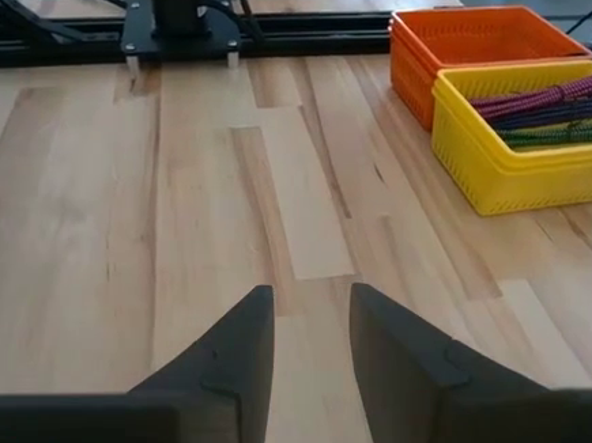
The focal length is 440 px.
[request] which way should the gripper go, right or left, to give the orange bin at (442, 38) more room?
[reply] left
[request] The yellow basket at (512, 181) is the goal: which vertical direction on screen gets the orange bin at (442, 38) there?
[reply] down
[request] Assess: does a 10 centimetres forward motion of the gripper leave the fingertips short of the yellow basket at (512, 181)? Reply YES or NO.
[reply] YES
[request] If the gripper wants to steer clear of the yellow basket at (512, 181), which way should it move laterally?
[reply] left
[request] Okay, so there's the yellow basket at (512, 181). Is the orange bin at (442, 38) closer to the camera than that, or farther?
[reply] farther
